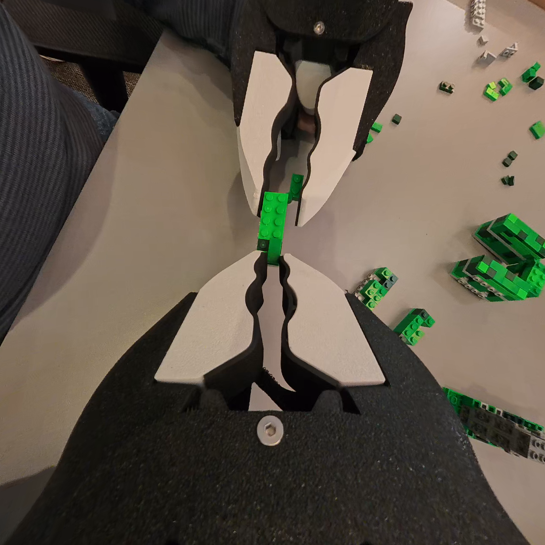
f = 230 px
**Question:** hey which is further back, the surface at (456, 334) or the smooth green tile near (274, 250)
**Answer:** surface at (456, 334)

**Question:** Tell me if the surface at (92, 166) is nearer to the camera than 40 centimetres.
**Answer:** Yes.

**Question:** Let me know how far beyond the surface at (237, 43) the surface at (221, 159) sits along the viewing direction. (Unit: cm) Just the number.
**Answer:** 7.7

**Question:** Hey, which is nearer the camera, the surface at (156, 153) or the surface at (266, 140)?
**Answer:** surface at (266, 140)

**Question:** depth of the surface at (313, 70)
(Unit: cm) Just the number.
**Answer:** 15.0

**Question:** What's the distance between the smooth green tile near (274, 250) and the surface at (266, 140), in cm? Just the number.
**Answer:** 6.8

